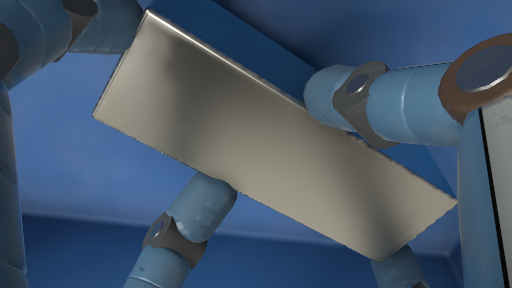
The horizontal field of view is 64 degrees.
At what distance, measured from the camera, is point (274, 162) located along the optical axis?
0.541 feet

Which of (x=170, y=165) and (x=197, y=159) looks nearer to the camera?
(x=197, y=159)

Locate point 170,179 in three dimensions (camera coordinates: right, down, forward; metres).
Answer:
(-0.056, 0.023, 0.268)

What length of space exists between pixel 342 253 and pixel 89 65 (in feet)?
0.683

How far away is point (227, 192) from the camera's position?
0.169 metres

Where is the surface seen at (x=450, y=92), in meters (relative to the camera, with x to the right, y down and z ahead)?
(0.042, -0.011, 0.088)

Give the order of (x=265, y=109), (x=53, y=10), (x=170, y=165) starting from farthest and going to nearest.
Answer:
(x=170, y=165) → (x=265, y=109) → (x=53, y=10)

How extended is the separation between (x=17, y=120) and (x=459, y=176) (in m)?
0.247

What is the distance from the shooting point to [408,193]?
0.174m

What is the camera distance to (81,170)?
265mm

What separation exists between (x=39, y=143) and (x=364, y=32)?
0.667 ft

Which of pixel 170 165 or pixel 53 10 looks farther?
pixel 170 165

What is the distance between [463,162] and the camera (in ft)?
0.250

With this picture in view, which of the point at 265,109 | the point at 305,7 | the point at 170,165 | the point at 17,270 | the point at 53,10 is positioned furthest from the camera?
the point at 170,165

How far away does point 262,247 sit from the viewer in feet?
0.946

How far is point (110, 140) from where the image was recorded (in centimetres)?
25.1

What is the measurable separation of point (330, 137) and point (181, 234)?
0.071 meters

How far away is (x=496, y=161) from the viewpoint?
0.225 feet

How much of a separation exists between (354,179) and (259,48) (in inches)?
2.63

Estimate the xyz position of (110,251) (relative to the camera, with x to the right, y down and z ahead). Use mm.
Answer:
(-96, 71, 268)

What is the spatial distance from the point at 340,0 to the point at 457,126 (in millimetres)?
129

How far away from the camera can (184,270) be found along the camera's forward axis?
0.162 m

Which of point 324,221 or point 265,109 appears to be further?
point 324,221
